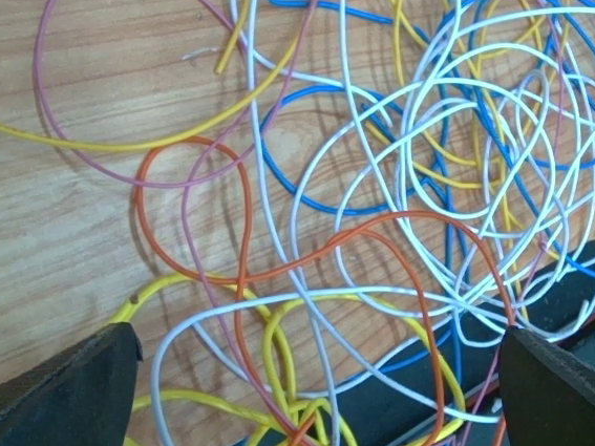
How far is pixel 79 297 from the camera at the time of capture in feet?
0.627

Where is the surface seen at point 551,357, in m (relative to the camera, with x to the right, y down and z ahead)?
(0.045, 0.024, 0.117)

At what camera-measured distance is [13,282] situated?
18.3cm

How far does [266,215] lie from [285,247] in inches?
0.90

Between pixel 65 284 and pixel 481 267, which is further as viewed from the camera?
pixel 481 267

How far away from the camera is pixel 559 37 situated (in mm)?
307

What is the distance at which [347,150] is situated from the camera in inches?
9.50

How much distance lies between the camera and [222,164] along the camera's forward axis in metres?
0.217

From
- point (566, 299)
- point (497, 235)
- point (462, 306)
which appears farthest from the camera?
point (566, 299)

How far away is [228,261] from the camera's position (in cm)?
21.5

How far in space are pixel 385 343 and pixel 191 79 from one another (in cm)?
11.2

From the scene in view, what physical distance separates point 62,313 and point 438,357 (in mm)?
126

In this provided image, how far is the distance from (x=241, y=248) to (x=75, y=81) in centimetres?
6.7

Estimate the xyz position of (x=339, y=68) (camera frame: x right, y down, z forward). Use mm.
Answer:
(15, -54, 243)

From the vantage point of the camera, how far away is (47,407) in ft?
0.326

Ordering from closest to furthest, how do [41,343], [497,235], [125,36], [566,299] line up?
[41,343] < [125,36] < [497,235] < [566,299]

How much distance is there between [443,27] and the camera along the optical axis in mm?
255

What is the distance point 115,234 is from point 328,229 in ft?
0.238

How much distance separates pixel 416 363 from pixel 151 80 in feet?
0.446

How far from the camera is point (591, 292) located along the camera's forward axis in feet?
0.996

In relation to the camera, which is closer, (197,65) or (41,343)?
(41,343)

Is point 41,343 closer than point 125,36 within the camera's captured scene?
Yes

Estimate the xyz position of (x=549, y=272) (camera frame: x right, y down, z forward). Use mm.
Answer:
(109, 21, 290)
